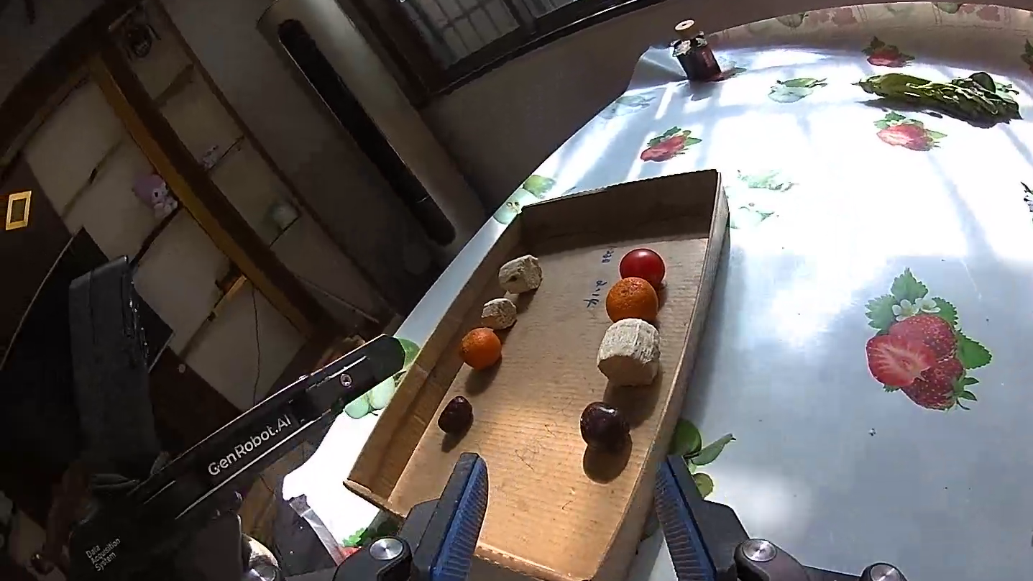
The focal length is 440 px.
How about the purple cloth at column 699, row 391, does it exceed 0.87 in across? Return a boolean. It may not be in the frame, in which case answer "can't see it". can't see it
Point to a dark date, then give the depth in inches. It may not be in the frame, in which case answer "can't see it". column 456, row 413, 11.6 in
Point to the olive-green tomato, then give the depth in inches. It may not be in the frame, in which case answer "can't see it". can't see it
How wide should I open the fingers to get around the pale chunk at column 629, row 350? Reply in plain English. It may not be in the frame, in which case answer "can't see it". 1.4 in or so.
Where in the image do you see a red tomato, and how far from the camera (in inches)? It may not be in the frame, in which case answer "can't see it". column 643, row 266, 11.3 in
